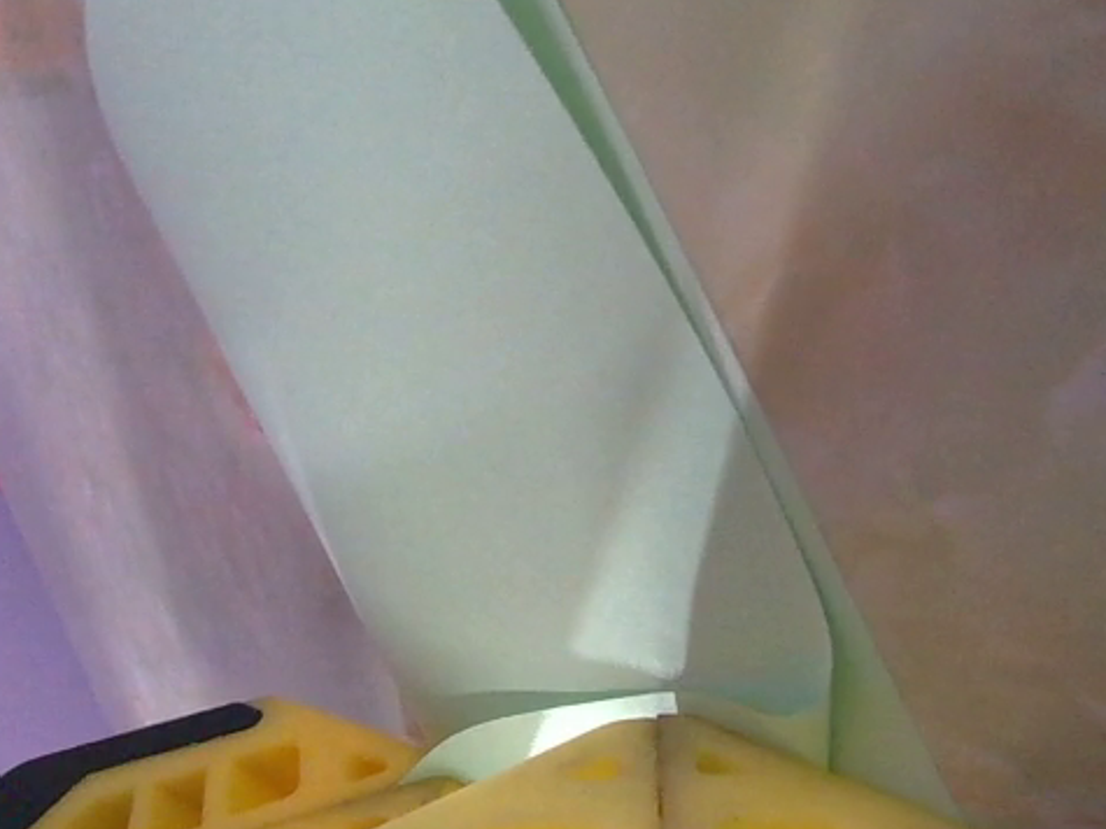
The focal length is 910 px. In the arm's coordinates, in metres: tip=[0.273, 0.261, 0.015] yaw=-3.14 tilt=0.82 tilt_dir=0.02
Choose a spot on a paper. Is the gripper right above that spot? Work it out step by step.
Paper: at (357, 245)
Spot straight below the gripper: (678, 749)
Error right in the picture ≈ -0.048 m
Error up in the picture ≈ 0.046 m
Picture right, in the arm's axes = (cos(yaw), sin(yaw)) = (cos(-3.14), sin(-3.14)) = (-1.000, -0.002)
Picture up, in the arm's axes = (-sin(yaw), cos(yaw)) = (0.002, -1.000)
Move = error right * picture right + error up * picture up = -0.048 * (-1.000, -0.002) + 0.046 * (0.002, -1.000) = (0.048, -0.046) m
Goal = tip + move = (0.273, 0.261) + (0.048, -0.046) = (0.321, 0.215) m
Length of the move = sqrt(0.048^2 + (-0.046)^2) = 0.066 m
Lined up (within 0.02 m)? 0.066 >= 0.02, so no
